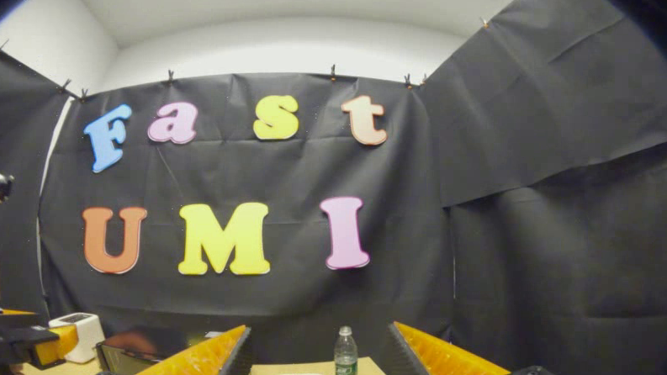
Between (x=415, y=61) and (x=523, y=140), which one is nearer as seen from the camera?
(x=523, y=140)

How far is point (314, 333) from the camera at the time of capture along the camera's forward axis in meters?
0.856

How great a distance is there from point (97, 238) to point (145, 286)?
310mm

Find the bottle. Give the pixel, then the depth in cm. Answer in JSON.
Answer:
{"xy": [344, 357], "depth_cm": 54.3}

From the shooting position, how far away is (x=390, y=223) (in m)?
1.084

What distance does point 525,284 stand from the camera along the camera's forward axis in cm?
63.6

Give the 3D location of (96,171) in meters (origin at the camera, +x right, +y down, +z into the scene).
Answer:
(-0.995, -0.128, 0.819)

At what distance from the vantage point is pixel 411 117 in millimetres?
1276

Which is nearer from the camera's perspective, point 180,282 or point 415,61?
point 180,282

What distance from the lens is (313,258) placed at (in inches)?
38.20

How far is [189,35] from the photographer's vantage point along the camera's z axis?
1407 mm

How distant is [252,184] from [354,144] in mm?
482

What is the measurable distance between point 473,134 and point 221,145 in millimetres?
1043

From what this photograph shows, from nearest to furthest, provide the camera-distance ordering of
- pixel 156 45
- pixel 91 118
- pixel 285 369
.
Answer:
pixel 285 369 < pixel 91 118 < pixel 156 45

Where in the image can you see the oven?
[129,353]

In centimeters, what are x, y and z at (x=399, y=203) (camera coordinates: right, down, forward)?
(27.8, 7.3, 111.6)

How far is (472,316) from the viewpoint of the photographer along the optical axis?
32.51 inches

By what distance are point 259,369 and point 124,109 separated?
4.534 ft

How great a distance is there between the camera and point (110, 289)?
0.701 metres
